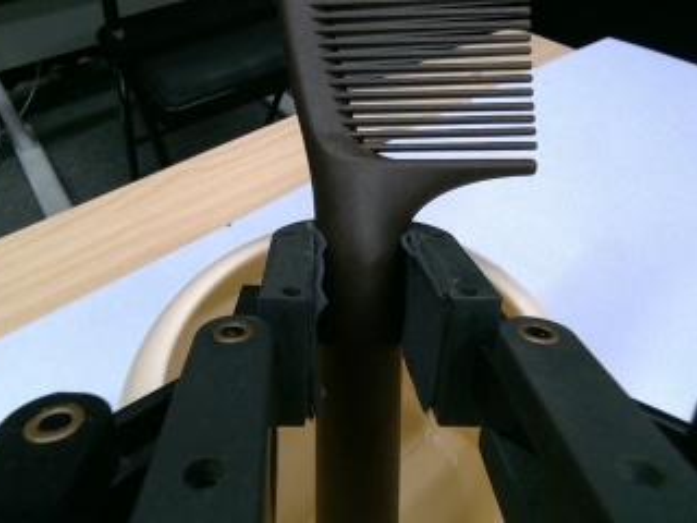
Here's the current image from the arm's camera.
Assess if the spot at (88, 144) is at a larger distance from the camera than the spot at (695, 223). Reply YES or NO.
YES
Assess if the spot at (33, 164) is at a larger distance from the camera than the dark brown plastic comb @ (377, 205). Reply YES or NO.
YES
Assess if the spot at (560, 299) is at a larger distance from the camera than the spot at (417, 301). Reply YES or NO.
YES
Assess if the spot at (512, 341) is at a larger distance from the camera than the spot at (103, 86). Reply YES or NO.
NO
